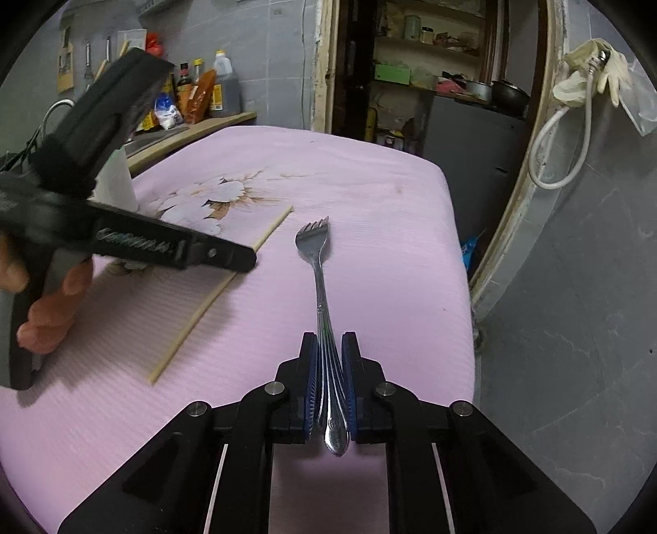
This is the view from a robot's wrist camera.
[request] What's the length of the vector from point (183, 419) to point (142, 140)?
1: 94.6 cm
2: 153.0 cm
[reply] 1: 94.6 cm
[request] Checking: how far is point (142, 140) from my camera right now?
1: 42.2 cm
2: 60.4 cm
[reply] 2: 60.4 cm
[request] Range to point (522, 347)?
1: 62.2 cm
2: 29.7 cm
[reply] 1: 62.2 cm
